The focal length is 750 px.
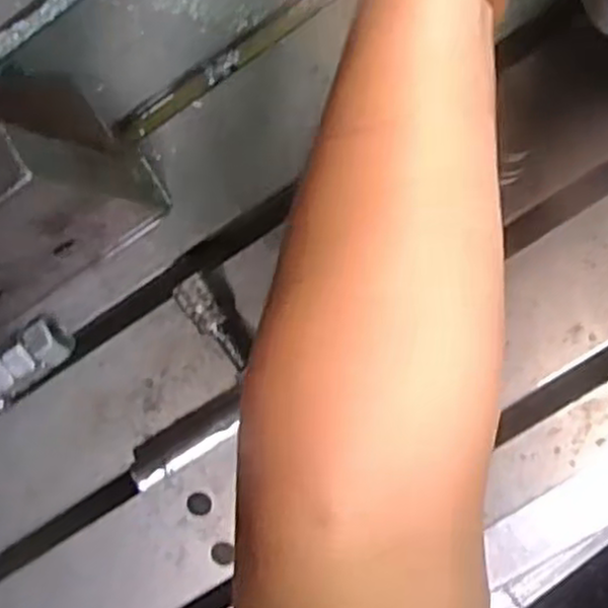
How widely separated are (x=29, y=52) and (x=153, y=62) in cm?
9.1

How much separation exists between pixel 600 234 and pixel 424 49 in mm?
291

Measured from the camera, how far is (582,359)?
20.52 inches

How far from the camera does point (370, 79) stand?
277mm

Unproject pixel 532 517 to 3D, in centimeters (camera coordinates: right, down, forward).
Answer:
(19.1, 17.9, 62.3)

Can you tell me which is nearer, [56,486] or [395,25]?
[395,25]

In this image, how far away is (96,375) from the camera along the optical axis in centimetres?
56.6

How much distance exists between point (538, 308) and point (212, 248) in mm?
230

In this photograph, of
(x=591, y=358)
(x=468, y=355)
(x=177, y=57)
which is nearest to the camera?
(x=468, y=355)

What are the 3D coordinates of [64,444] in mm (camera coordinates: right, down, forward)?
(-182, 107, 565)

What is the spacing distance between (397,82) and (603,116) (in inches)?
13.67

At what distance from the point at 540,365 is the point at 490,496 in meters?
0.099

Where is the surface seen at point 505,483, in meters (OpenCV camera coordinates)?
(0.143, 0.128, 0.531)

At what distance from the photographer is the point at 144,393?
0.559 m

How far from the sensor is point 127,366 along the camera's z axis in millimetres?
558

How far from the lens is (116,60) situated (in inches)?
21.93

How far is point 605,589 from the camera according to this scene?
96.1cm

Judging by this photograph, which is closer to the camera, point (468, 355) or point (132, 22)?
point (468, 355)

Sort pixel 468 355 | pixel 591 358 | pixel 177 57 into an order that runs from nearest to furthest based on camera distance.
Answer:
pixel 468 355 < pixel 591 358 < pixel 177 57

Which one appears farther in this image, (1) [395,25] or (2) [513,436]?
(2) [513,436]

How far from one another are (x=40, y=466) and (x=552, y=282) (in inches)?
15.74

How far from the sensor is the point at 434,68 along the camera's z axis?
28.2 cm

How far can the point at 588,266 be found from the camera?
1.709 feet
